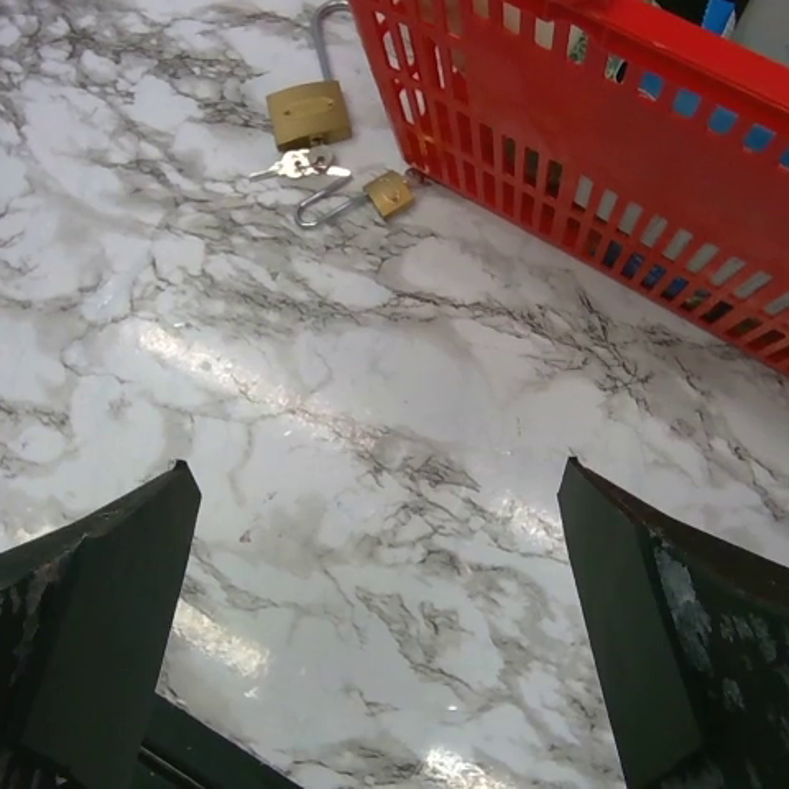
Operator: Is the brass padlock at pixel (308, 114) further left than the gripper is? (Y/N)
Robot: Y
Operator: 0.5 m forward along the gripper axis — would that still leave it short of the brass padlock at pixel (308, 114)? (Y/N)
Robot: N
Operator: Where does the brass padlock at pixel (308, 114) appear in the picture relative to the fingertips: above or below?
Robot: above
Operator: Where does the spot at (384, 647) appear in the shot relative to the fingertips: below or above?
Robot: below
